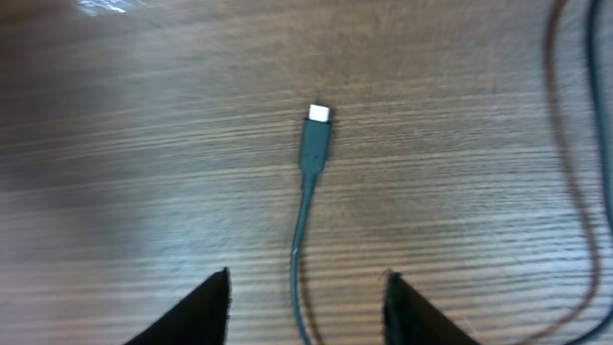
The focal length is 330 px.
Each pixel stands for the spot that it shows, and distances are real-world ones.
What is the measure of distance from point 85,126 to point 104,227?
0.182 ft

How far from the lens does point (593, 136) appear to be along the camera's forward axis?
13.9cm

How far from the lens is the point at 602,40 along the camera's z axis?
0.13m

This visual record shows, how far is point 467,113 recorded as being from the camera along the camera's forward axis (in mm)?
139

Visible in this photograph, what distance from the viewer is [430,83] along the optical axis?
0.14m

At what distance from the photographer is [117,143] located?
154mm

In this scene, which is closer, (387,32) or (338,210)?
(387,32)

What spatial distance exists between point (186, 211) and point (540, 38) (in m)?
0.17

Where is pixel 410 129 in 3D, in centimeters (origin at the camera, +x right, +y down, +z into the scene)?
(4.6, -1.9, 14.3)

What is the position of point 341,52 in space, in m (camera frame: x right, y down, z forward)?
(0.015, -0.050, 0.133)

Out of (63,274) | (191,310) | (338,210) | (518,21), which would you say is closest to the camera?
(191,310)

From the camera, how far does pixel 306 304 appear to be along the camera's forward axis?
18.3 cm

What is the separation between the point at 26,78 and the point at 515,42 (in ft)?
0.69

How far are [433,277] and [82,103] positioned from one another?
7.61 inches

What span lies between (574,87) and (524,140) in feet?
0.09

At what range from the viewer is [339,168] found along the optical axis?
15.2cm

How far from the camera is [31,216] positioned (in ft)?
0.57

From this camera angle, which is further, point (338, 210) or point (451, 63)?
point (338, 210)

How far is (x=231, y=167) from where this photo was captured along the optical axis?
0.15m

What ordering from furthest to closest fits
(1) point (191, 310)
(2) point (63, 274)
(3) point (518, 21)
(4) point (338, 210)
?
(2) point (63, 274) → (4) point (338, 210) → (3) point (518, 21) → (1) point (191, 310)

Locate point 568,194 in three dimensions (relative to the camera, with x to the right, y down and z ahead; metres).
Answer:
(0.122, 0.010, 0.150)

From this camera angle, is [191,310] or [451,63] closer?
[191,310]

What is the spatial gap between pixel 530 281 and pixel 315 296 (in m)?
0.11
